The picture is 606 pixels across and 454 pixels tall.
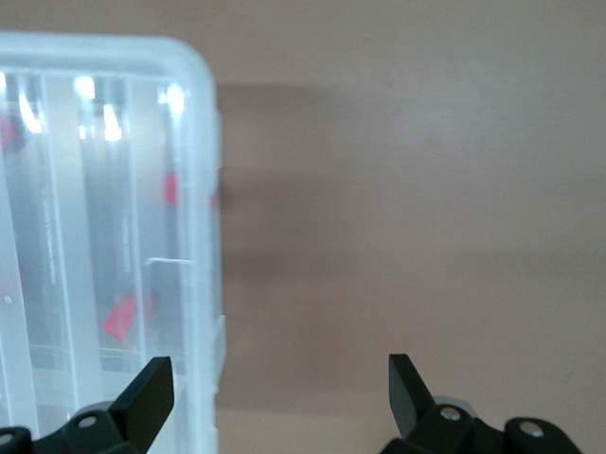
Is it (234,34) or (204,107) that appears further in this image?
(234,34)

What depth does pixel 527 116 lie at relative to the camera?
40.3 centimetres

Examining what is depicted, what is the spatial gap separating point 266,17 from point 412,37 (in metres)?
0.158

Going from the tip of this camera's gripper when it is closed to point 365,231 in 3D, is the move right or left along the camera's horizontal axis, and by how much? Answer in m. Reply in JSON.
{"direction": "right", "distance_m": 0.082}

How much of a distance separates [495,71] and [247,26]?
273 millimetres

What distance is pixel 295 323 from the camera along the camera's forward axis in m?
0.471

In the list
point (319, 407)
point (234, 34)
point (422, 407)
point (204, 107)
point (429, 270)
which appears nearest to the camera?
point (422, 407)

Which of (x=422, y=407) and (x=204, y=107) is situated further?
(x=204, y=107)

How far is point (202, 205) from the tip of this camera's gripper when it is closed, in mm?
128

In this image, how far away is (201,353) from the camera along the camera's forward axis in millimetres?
269

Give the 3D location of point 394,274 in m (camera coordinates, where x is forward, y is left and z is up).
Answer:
(0.451, -0.109, -0.057)

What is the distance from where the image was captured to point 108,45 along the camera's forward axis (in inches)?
9.30

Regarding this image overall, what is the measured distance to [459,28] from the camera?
386 mm

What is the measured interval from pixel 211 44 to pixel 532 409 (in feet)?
1.983

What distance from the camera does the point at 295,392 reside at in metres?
0.493

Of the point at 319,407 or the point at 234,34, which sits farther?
the point at 319,407

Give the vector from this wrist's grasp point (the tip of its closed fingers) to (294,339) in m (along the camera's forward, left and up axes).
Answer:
(0.312, 0.004, -0.084)

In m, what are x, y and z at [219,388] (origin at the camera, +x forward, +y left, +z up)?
(0.496, 0.117, -0.218)

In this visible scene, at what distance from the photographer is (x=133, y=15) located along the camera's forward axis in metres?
0.397

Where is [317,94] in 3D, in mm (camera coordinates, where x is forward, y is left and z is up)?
(407, -14, 150)

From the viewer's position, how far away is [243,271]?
0.458 metres

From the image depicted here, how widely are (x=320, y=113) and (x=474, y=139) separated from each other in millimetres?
176

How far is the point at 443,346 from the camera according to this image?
46.9 centimetres

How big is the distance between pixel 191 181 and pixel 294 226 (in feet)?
0.695

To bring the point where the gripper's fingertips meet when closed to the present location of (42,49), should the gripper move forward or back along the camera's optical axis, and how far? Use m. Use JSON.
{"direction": "forward", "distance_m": 0.081}

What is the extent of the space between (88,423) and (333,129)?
367 millimetres

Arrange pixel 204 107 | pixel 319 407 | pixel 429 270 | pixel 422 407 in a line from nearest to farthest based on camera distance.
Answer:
pixel 422 407 < pixel 204 107 < pixel 429 270 < pixel 319 407
